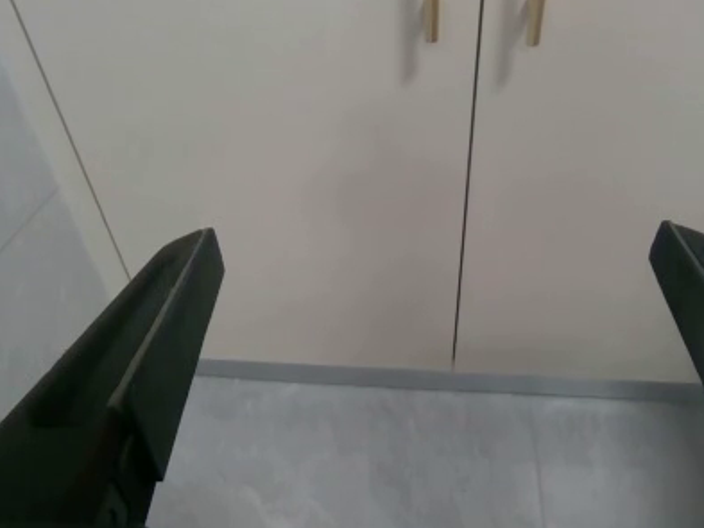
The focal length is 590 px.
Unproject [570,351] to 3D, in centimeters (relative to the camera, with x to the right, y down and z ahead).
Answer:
(27.6, 11.0, 71.5)

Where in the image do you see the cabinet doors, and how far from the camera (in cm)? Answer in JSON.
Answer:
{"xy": [273, 140], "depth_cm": 55.7}

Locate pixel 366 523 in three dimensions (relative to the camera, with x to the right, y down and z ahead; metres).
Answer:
(0.019, 0.325, 0.725)

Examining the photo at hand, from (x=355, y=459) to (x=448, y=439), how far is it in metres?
0.13

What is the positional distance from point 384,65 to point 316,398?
0.51 meters

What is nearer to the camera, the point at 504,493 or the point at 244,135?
the point at 244,135

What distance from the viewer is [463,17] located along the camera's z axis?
0.47 m

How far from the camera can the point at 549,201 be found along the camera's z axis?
0.57 meters

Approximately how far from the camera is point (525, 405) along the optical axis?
834mm

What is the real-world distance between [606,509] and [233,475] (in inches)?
19.07

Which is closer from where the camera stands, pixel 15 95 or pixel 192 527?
pixel 15 95

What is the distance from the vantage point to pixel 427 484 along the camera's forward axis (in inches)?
29.76

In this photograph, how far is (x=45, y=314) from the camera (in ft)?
2.03

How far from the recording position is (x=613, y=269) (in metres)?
0.62

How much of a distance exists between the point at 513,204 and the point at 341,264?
198 millimetres

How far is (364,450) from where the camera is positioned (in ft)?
2.60

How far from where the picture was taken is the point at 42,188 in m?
0.59
